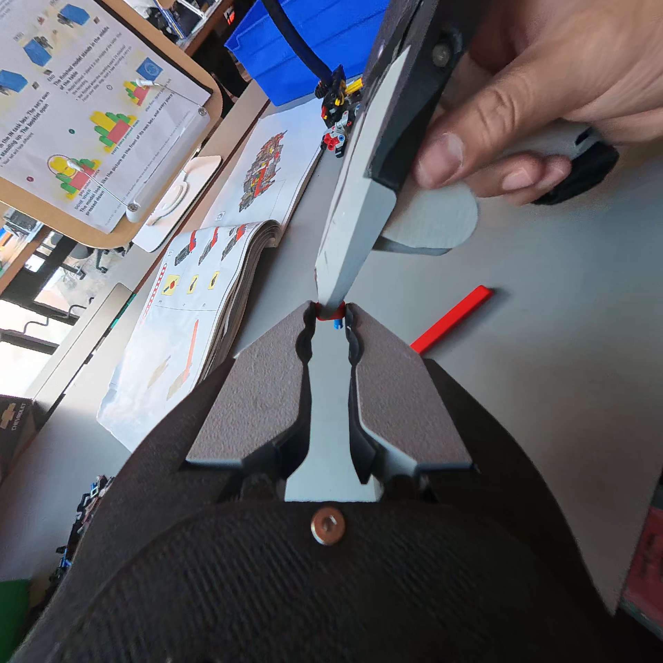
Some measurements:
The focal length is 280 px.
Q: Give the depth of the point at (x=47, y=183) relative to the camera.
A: roughly 37.0 centimeters
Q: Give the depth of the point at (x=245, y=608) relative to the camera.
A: roughly 4.1 centimeters
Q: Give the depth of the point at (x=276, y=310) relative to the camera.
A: roughly 26.9 centimeters
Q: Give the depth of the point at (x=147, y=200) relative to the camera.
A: roughly 40.7 centimeters
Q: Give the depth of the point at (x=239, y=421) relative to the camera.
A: roughly 7.3 centimeters
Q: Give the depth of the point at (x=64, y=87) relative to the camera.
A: roughly 37.8 centimeters
